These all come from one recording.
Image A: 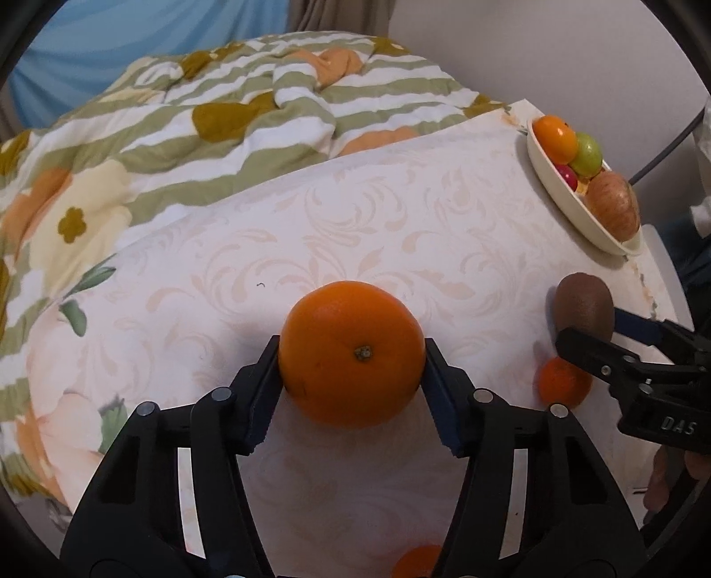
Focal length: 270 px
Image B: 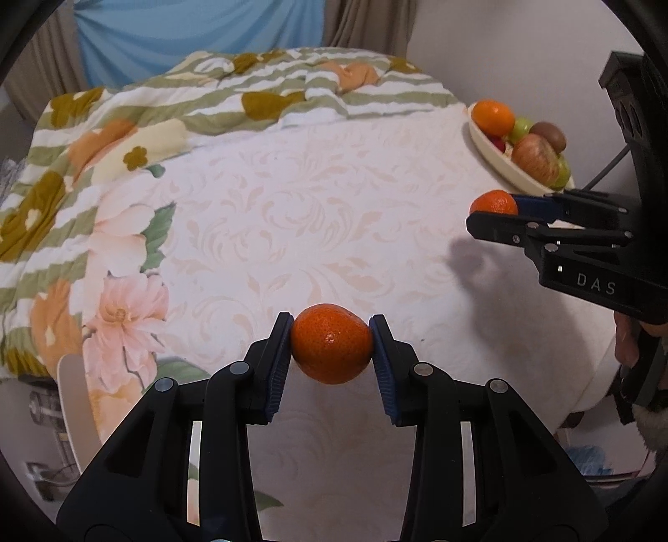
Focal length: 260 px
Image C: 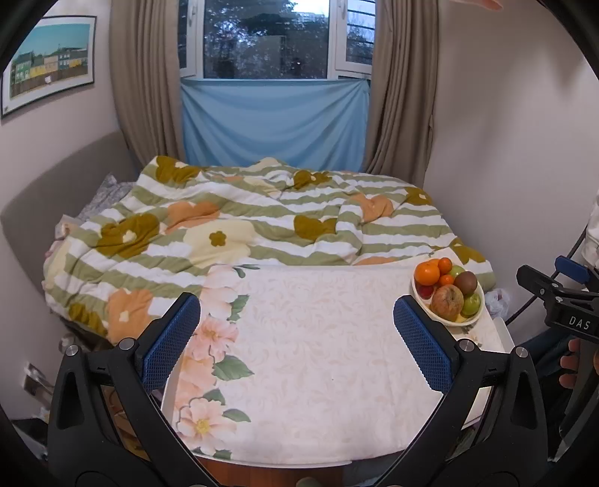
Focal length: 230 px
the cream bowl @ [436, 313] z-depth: 37.4 centimeters
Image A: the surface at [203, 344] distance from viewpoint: 11.8 centimeters
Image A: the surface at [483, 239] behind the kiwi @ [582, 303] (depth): 4.9 centimeters
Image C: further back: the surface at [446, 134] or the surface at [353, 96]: The surface at [353, 96]
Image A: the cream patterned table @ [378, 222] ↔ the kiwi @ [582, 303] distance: 14.0 centimeters
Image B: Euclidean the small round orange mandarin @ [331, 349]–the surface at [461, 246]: 16.6 centimeters
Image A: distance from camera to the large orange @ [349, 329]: 8.7 centimeters
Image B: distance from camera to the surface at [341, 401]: 14.0 centimeters
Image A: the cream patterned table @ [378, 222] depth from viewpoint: 16.3 centimeters
